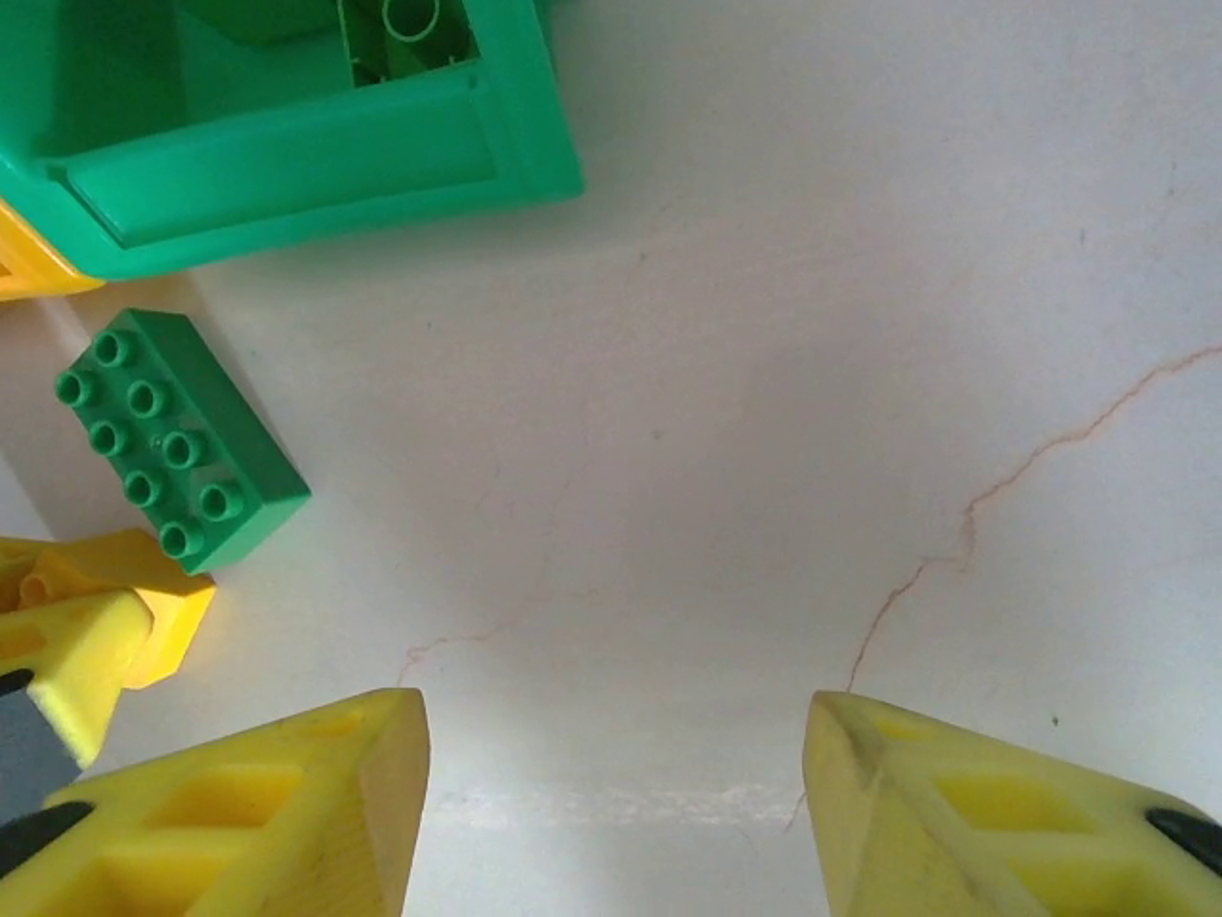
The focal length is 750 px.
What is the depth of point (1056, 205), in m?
0.152
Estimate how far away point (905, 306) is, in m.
0.161
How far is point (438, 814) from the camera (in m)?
0.200
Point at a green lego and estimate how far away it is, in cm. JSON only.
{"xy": [159, 409], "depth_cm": 18.3}
